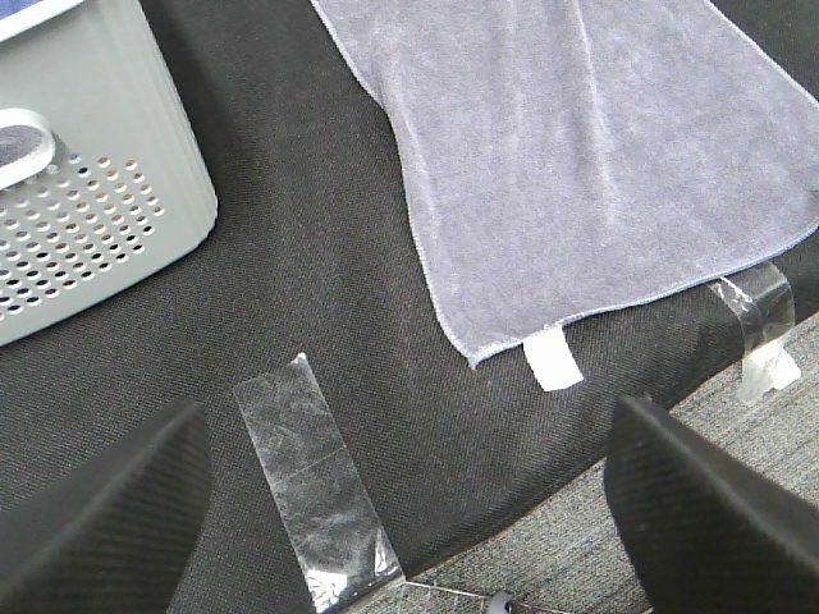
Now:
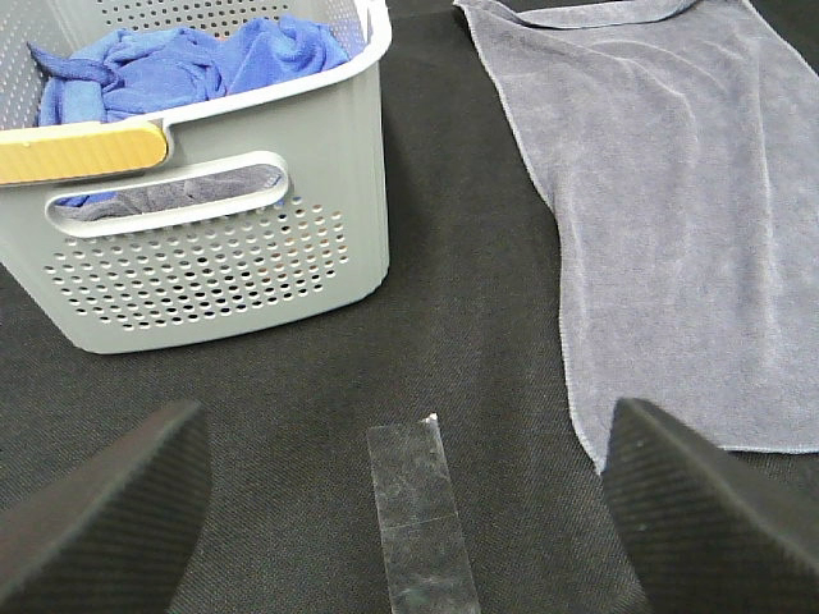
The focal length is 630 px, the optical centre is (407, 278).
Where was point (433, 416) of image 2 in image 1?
[301, 355]
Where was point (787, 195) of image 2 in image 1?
[605, 46]
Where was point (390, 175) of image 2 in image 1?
[197, 98]
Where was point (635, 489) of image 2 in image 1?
on the gripper
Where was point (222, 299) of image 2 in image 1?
[23, 289]
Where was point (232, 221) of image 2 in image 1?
[1, 200]
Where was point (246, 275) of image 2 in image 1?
[43, 256]
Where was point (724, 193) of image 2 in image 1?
[547, 55]
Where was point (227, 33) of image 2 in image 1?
out of view
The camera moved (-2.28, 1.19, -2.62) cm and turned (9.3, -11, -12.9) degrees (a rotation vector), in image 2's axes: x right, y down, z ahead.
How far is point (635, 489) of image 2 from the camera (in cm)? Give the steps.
In image 1: it moves with the camera, so can't triangulate
Depth by eye ≈ 10.9 cm
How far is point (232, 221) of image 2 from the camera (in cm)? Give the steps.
In image 1: (1, 200)
Lens distortion: small
With the camera's turn undone = (1, 200) rotated by (-9.3, 11, 12.9) degrees = (172, 238)
Shift in x = 172 - 232 = -60 px
Pixels from centre = 172 - 407 = -235 px
Depth = (focal length * move right - pixels from centre * move ahead) / shift = (630 * (-2.28) - (-235) * (-2.62)) / (-60) = (-1436.4 - 615.7) / (-60) = -2052.1 / (-60) = 34.2 cm
